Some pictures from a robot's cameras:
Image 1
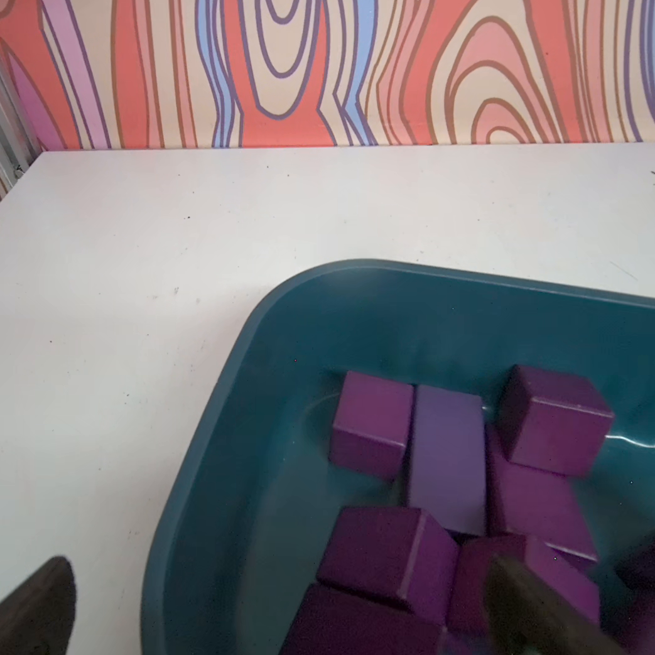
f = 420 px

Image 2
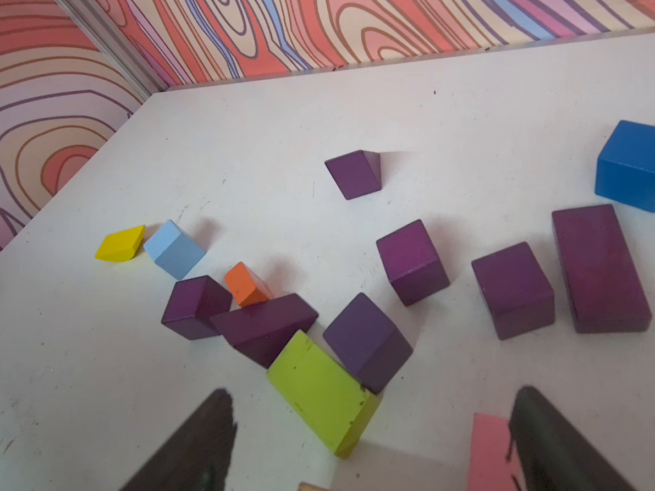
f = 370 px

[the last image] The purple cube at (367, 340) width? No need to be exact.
4 centimeters
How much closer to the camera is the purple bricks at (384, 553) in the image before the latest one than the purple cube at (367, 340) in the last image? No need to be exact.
4 centimeters
